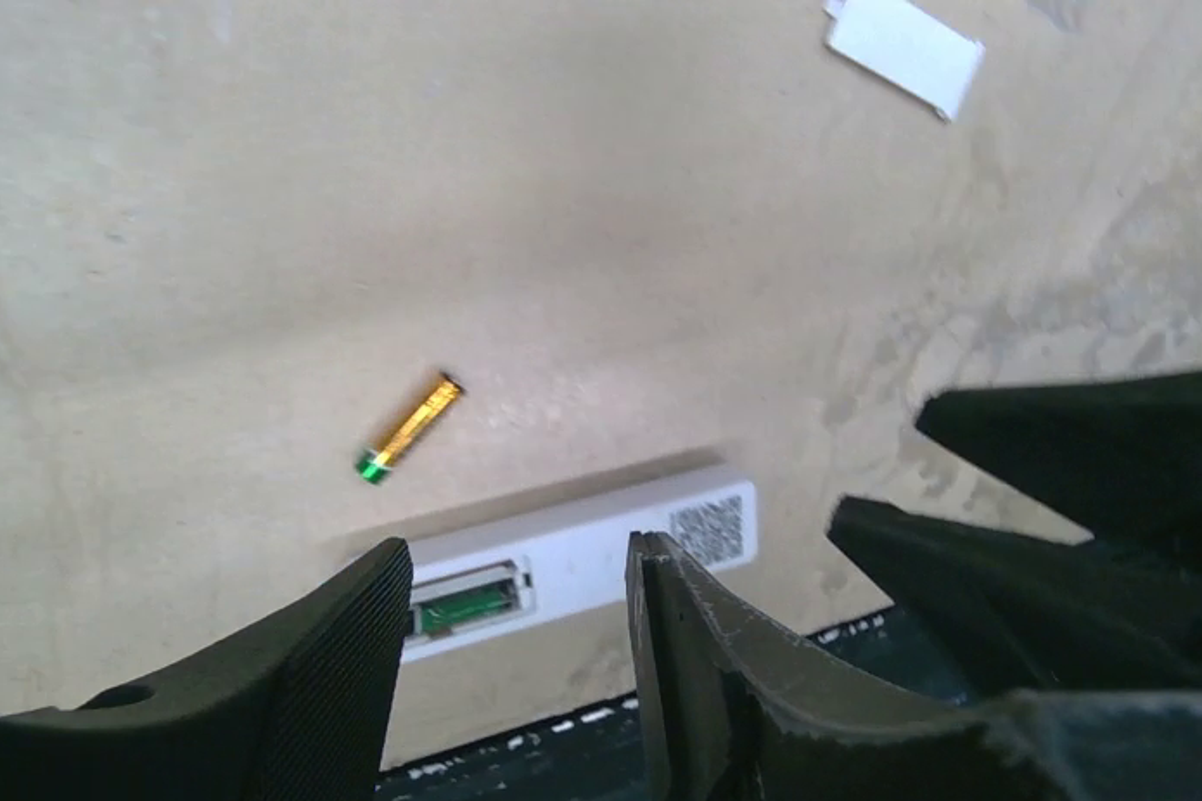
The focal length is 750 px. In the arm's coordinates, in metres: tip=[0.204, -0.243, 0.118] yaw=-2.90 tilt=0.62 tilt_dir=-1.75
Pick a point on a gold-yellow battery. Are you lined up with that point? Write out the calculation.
Gold-yellow battery: pixel (386, 450)
Spot straight below the gripper: (452, 411)
Offset right in the picture ≈ -0.022 m
Offset up in the picture ≈ -0.011 m
Picture right, in the arm's axes = (cos(yaw), sin(yaw)) = (cos(-2.90), sin(-2.90)) = (-0.971, -0.239)
Picture up, in the arm's axes = (-sin(yaw), cos(yaw)) = (0.239, -0.971)
Move = offset right × picture right + offset up × picture up = -0.022 × (-0.971, -0.239) + (-0.011) × (0.239, -0.971) = (0.019, 0.016) m
Goal = tip + move = (0.204, -0.243) + (0.019, 0.016) = (0.223, -0.227) m
Length of the move = √(0.019² + 0.016²) = 0.025 m
Lined up (within 0.02 m)? 0.025 ≥ 0.02, so no
